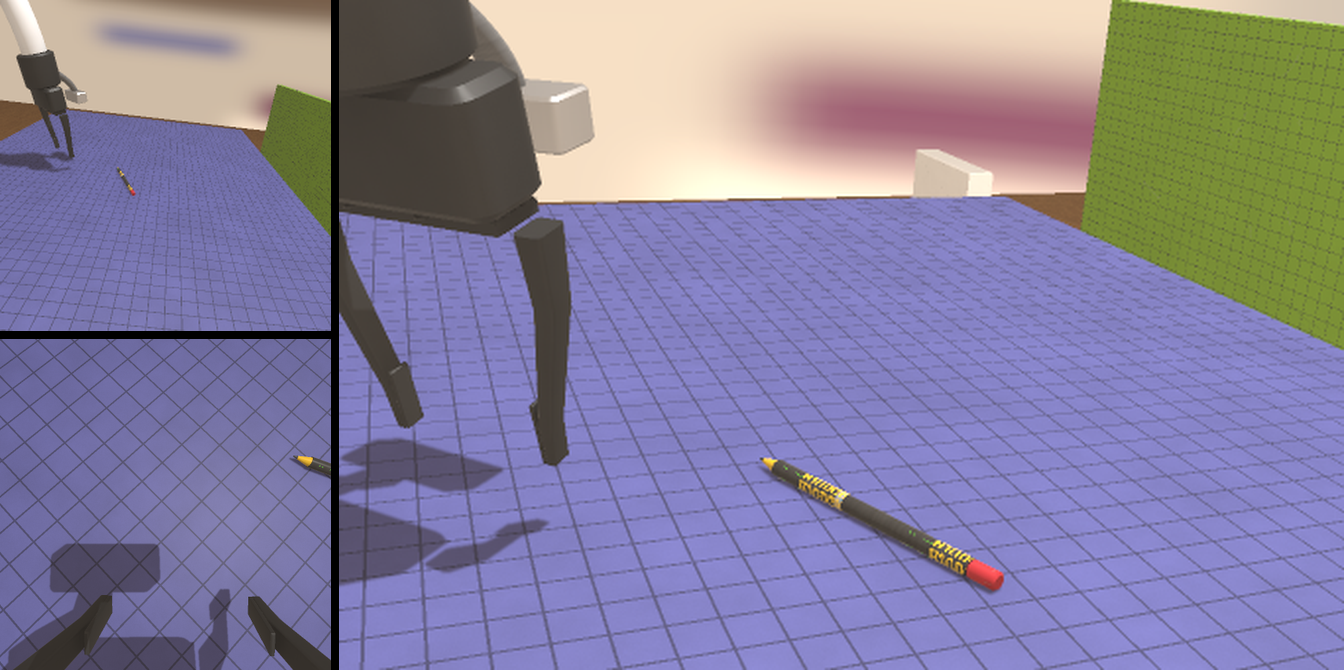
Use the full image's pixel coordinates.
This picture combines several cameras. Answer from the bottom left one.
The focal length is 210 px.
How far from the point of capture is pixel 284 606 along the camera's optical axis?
5.32 inches

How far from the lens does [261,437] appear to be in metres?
0.155

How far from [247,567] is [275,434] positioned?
0.102 metres

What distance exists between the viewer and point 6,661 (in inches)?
5.47

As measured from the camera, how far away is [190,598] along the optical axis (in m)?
0.139

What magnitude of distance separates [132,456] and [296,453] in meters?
0.123

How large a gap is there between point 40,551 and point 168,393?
0.480 feet

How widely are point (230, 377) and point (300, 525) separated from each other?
0.414 ft

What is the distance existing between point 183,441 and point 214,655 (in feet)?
0.481

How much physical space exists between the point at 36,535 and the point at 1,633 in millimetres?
63

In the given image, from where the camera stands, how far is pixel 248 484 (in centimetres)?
15.0

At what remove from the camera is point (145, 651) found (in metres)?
0.135

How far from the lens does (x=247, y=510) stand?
14.7 cm

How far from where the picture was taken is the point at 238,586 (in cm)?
13.9

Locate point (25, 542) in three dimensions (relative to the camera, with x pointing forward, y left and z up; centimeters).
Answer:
(15.0, 9.3, -2.6)

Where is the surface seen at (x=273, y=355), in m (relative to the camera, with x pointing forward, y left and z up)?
(0.166, -0.089, 0.122)

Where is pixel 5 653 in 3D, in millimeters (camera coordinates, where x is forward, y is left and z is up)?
(140, 98, -92)

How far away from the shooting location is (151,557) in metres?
0.145
